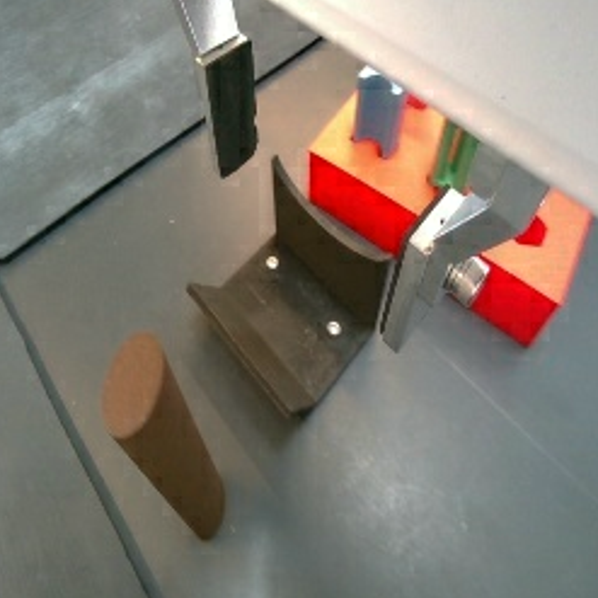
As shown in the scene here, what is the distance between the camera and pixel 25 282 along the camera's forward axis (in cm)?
35.5

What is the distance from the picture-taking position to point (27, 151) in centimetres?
37.1

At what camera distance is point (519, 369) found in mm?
311

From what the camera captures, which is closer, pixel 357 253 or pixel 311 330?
pixel 357 253

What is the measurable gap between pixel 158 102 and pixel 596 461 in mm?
483

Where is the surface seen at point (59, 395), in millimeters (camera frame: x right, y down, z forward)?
(-198, 60, 304)

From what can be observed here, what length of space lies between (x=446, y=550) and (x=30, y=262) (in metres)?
0.412

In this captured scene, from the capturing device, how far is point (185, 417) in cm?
17.4

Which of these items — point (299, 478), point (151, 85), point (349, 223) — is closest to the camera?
point (299, 478)

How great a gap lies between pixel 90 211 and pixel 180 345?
170 millimetres

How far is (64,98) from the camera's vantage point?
0.386 metres

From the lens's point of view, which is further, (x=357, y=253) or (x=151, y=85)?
(x=151, y=85)

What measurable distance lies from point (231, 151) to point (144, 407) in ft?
0.296

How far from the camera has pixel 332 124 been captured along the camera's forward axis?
37.4 cm

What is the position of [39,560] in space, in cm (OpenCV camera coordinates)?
(-15.1, 11.5, 21.4)

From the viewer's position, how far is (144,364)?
14.7 centimetres

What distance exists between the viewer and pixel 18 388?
0.928ft

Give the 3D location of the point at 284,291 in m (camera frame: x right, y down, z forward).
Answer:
(-0.013, -0.005, 0.339)

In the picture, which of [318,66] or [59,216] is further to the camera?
[318,66]

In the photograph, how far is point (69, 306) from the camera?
34.2cm

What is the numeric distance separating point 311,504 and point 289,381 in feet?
0.225

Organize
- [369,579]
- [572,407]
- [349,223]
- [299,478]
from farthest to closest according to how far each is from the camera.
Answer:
[349,223] > [572,407] > [299,478] > [369,579]

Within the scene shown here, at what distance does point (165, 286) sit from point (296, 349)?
13.5 cm
